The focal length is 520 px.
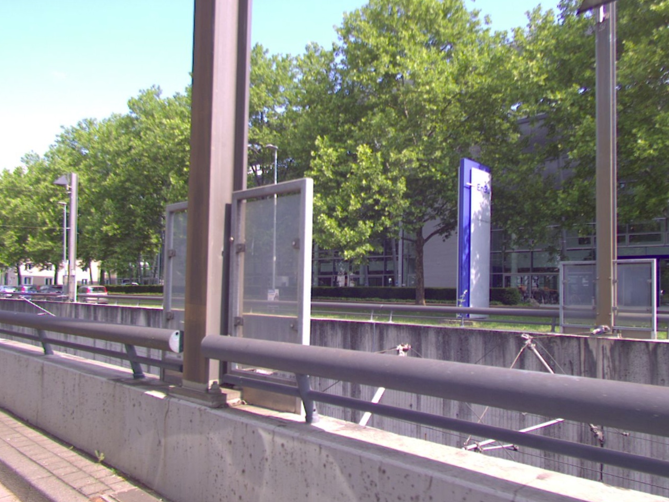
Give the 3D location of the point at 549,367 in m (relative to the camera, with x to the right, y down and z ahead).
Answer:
(3.90, 2.03, 9.26)

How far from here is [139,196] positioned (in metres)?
46.1

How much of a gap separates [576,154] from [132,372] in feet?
64.0

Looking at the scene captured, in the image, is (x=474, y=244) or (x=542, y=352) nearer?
(x=474, y=244)

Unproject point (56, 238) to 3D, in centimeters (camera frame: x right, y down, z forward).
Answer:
(-2833, -124, 5494)

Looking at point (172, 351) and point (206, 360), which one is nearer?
point (206, 360)

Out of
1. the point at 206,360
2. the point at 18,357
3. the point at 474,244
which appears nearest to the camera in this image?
the point at 474,244

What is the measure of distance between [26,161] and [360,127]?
253 feet

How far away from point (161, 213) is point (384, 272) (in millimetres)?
51722

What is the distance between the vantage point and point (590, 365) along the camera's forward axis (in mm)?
8761

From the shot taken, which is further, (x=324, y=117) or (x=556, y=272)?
(x=556, y=272)

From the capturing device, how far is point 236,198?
34388mm

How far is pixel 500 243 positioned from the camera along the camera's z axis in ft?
63.2

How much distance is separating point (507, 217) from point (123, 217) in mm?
36000

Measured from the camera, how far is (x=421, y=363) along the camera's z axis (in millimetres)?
11250

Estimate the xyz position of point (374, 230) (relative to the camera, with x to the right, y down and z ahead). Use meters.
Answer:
(0.20, -0.10, 2.55)

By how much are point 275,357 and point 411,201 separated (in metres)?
12.7

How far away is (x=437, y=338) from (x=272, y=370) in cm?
554

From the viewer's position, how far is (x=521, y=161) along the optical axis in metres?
23.2

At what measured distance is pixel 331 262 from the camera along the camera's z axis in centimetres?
246

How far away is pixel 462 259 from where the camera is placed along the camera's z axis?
7.26ft

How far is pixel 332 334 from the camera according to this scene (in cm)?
1310

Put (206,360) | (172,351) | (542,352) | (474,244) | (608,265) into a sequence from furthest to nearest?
(608,265) → (172,351) → (206,360) → (542,352) → (474,244)
